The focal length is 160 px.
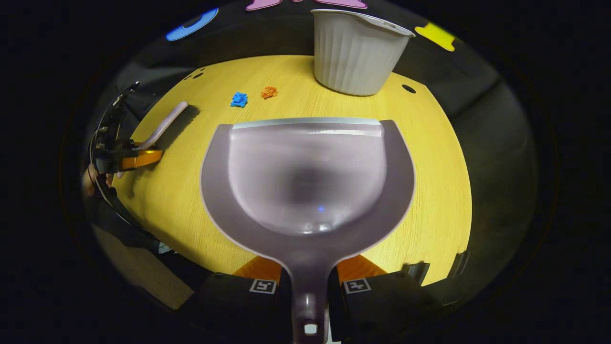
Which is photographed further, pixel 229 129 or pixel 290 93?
pixel 290 93

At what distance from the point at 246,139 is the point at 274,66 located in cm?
42.8

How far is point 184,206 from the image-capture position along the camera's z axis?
0.213 m

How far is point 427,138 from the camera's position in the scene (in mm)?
265

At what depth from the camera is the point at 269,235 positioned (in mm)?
140

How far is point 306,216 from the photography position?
0.161 m

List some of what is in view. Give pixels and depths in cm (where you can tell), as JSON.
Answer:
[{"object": "blue scrap", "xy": [239, 99], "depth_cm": 29.3}, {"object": "broom", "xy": [165, 125]}, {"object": "garbage bin", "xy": [355, 52]}, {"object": "dustpan", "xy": [305, 177], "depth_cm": 17.6}]

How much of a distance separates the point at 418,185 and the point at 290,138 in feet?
0.779

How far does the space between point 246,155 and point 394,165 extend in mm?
180

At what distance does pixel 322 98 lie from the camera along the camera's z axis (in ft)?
1.023

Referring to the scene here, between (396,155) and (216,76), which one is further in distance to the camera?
(216,76)

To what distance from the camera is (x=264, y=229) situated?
14.8cm

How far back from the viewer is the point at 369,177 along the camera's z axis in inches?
6.69

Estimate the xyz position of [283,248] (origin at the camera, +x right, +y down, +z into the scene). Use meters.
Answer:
(-0.020, 0.073, 0.120)

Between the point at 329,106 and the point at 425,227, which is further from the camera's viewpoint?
the point at 329,106

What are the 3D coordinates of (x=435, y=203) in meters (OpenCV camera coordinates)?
(0.242, 0.058, 0.206)

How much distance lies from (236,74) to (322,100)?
1.164 ft

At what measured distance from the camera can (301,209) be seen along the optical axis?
16.4 centimetres
